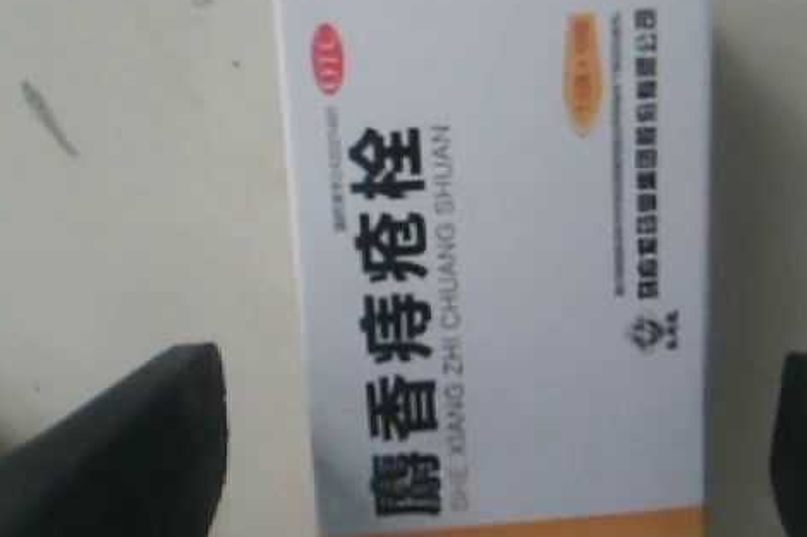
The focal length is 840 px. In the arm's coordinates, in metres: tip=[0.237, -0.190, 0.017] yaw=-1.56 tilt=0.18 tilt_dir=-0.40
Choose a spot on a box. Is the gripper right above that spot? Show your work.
Box: at (498, 242)
Going straight down, the gripper lands at: (514, 407)
Error right in the picture ≈ -0.002 m
Error up in the picture ≈ 0.024 m
Picture right, in the arm's axes = (cos(yaw), sin(yaw)) = (cos(-1.56), sin(-1.56)) = (0.011, -1.000)
Picture up, in the arm's axes = (-sin(yaw), cos(yaw)) = (1.000, 0.011)
Move = error right × picture right + error up × picture up = -0.002 × (0.011, -1.000) + 0.024 × (1.000, 0.011) = (0.024, 0.002) m
New position = tip + move = (0.237, -0.190) + (0.024, 0.002) = (0.261, -0.188) m
Distance to move = √(0.024² + 0.002²) = 0.024 m
Lined up (within 0.02 m)? 0.024 ≥ 0.02, so no
